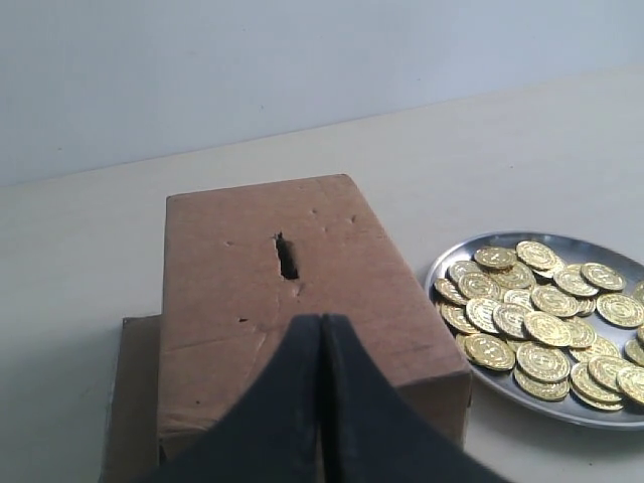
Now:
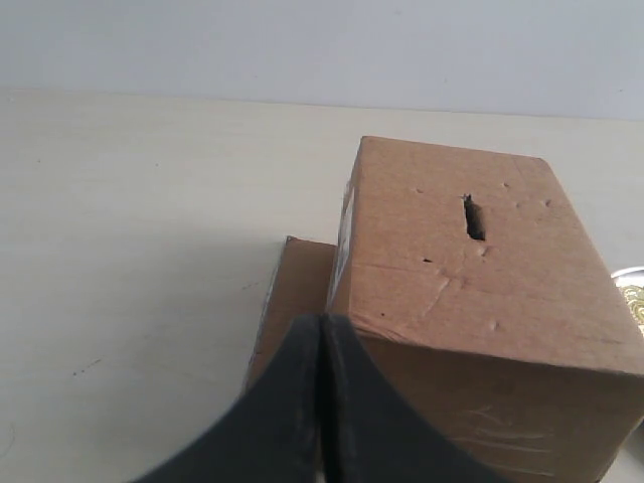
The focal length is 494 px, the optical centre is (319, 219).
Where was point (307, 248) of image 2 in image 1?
[148, 324]
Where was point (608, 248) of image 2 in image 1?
[436, 230]
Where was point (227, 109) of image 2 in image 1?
[36, 191]
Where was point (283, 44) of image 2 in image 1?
[79, 109]
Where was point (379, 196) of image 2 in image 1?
[188, 262]
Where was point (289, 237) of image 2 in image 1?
[125, 320]
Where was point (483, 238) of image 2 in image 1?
[297, 276]
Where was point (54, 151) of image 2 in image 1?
out of view
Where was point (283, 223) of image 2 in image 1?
[118, 304]
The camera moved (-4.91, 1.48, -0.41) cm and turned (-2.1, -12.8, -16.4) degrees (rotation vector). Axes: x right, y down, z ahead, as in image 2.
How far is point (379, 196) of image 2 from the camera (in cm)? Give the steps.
Match in image 1: (188, 262)
Lens distortion: small
With the camera's turn undone = (188, 262) rotated by (2.1, 12.8, 16.4) degrees = (296, 221)
Parallax in x = 296 − 379 = -83 px
Pixels from centre = 296 − 319 = -23 px
Depth = (focal length × move right − pixels from centre × move ahead) / parallax = (494 × (-4.91) − (-23) × (-0.41)) / (-83) = (-2425.54 − 9.43) / (-83) = -2434.97 / (-83) = 29.3 cm
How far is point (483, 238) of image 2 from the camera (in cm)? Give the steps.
Match in image 1: (297, 276)
Lens distortion: small
With the camera's turn undone = (297, 276) rotated by (2.1, 12.8, 16.4) degrees = (394, 266)
Parallax in x = 394 − 483 = -89 px
Pixels from centre = 394 − 319 = 75 px
Depth = (focal length × move right − pixels from centre × move ahead) / parallax = (494 × (-4.91) − 75 × (-0.41)) / (-89) = (-2425.54 − (-30.75)) / (-89) = -2394.79 / (-89) = 26.9 cm
